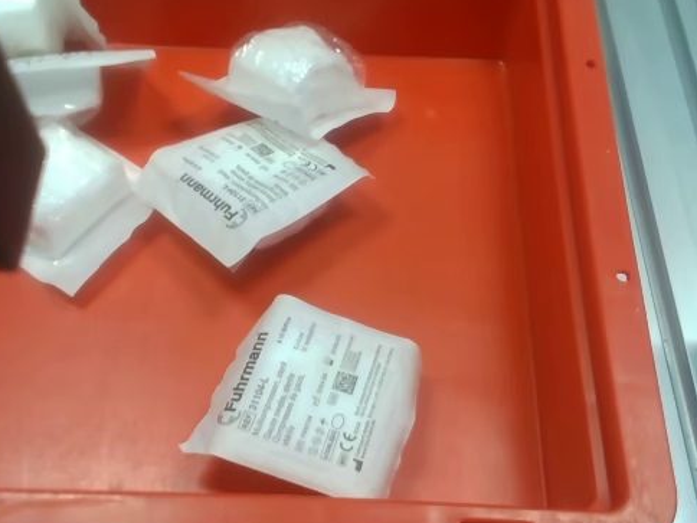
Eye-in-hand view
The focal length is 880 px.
I'd like to know the width of the white printed bandage packet at (x=313, y=407). Use a full sentence.
The width across the white printed bandage packet at (x=313, y=407) works out to 7.4 centimeters.
